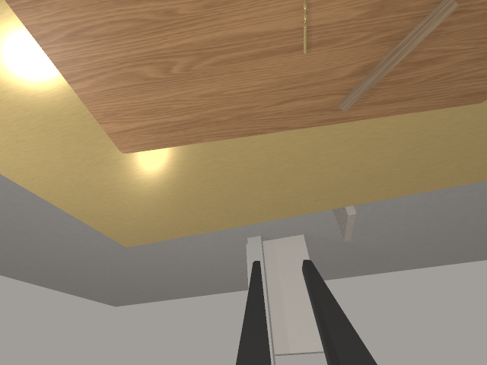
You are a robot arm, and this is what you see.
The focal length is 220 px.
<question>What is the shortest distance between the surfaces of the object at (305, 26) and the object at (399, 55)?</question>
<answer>10.8 cm</answer>
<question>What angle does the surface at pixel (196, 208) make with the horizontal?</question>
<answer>0 deg</answer>
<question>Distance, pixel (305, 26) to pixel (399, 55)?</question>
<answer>14.6 cm</answer>
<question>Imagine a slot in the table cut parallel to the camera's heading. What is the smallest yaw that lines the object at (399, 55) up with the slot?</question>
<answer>34 deg</answer>
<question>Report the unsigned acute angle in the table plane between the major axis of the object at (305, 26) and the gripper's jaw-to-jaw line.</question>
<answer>78 deg</answer>
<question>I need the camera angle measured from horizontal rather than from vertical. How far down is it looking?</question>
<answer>41 deg</answer>
